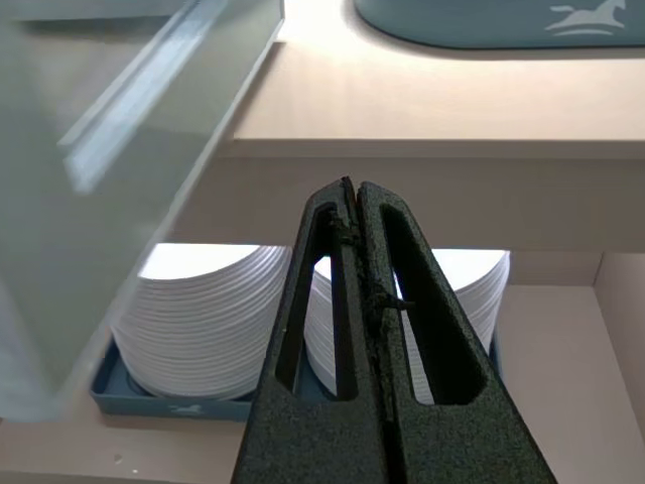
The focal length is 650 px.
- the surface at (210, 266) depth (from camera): 693 mm.
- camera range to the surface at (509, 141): 413 mm.
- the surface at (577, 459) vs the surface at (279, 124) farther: The surface at (577, 459).
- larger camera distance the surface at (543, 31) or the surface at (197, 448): The surface at (197, 448).
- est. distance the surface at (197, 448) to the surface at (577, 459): 459 mm.
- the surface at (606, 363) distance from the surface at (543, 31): 547 mm.
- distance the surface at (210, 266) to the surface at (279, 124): 293 mm.
